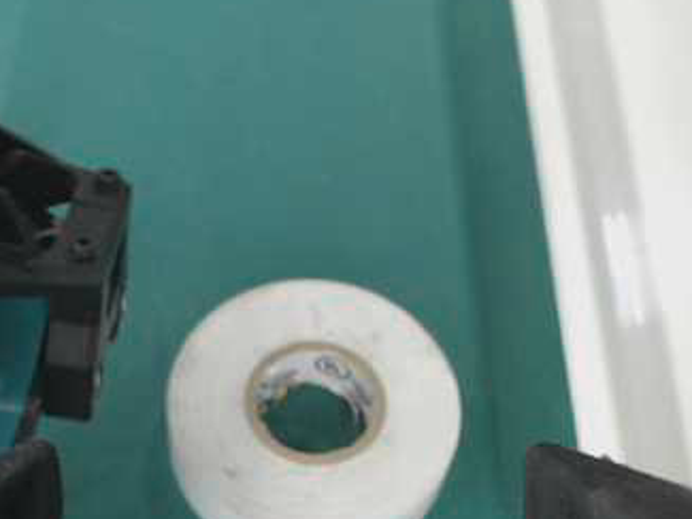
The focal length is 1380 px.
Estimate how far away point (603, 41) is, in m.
0.434
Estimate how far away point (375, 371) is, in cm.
35.5
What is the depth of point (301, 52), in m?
0.423
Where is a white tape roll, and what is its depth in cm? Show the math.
Position in the image: (290, 507)
Opposite edges: (169, 423), (458, 423)
Size in the image = 458 − 169 = 289 px
Actual size ≈ 7.3 cm
Depth = focal length × actual size / size in the image = 1380 × 7.3 / 289 = 34.9 cm
